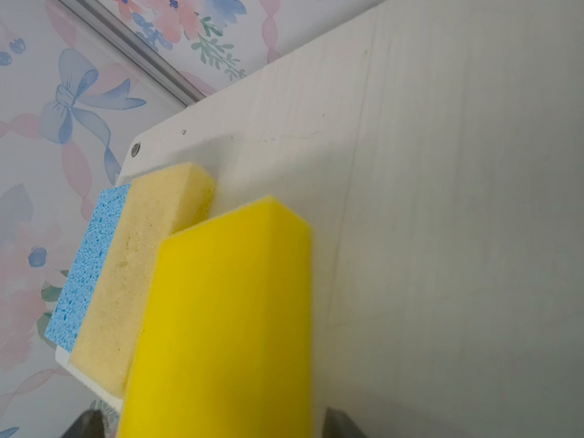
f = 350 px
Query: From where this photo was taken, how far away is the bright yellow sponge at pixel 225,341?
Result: 4.4in.
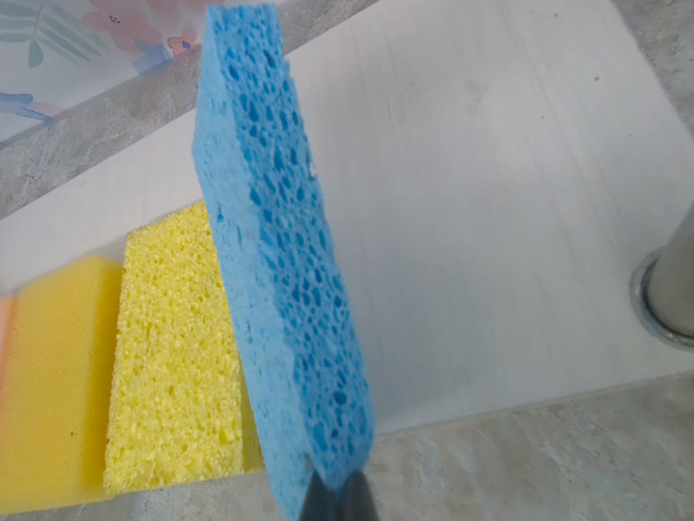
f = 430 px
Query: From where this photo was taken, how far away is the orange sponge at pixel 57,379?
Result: 8.2in.
